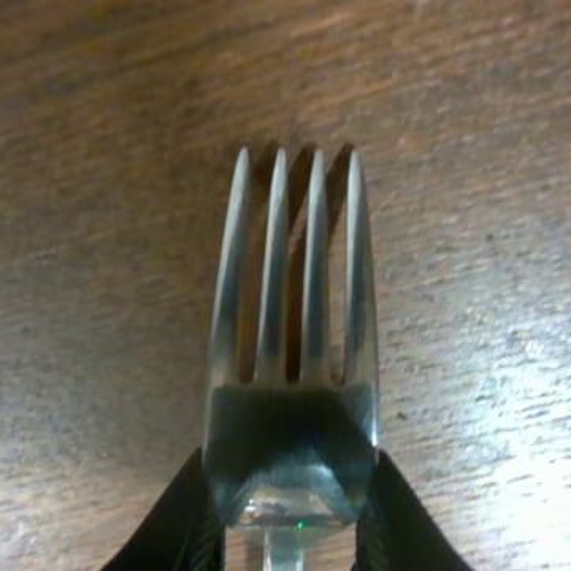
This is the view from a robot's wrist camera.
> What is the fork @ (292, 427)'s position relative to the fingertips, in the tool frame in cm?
right by 0.1, then up by 2.0, then back by 1.1
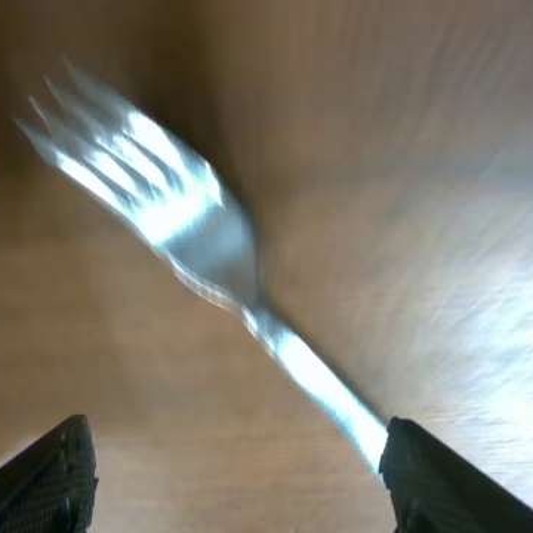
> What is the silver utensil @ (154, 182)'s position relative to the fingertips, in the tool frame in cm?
left by 2.2, then up by 3.8, then forward by 5.3
